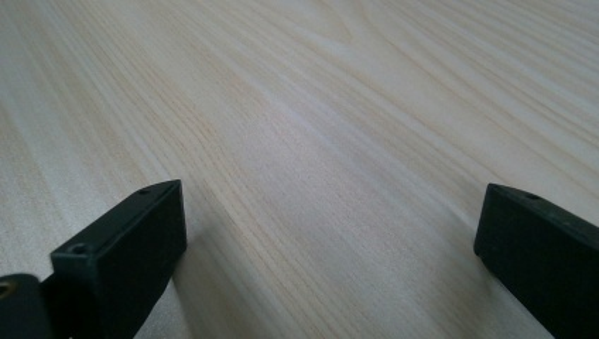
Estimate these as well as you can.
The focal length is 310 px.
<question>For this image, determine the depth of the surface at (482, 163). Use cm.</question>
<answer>around 11.1 cm</answer>
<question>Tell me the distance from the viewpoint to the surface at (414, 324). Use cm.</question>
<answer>around 8.7 cm</answer>
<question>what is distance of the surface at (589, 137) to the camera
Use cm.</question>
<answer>around 11.6 cm</answer>
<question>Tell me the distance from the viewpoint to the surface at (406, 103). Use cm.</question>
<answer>around 12.4 cm</answer>
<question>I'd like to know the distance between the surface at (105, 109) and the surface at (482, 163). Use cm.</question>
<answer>around 14.7 cm</answer>
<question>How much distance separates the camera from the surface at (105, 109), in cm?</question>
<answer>around 12.3 cm</answer>
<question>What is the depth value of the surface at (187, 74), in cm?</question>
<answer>around 13.1 cm</answer>
